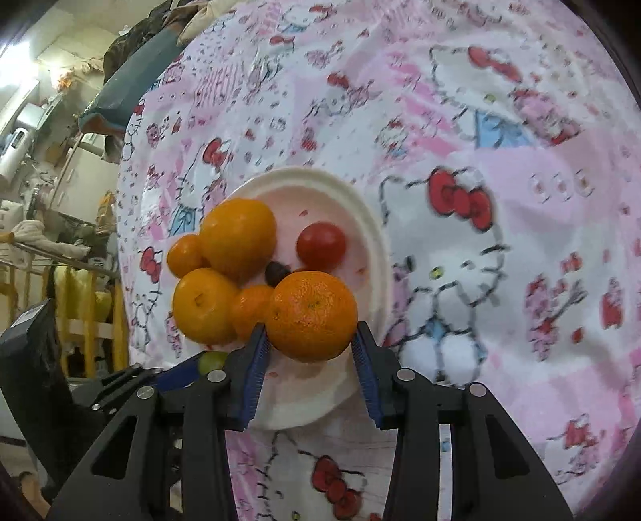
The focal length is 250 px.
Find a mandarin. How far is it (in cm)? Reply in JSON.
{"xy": [312, 315], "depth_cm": 10.2}
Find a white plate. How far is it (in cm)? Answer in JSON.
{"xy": [299, 393], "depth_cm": 14.7}
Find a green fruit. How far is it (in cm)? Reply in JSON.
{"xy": [212, 360], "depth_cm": 16.5}
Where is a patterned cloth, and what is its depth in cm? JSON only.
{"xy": [486, 125], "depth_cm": 11.9}
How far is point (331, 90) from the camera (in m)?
0.194
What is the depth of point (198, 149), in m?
0.288
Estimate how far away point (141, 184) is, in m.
0.351
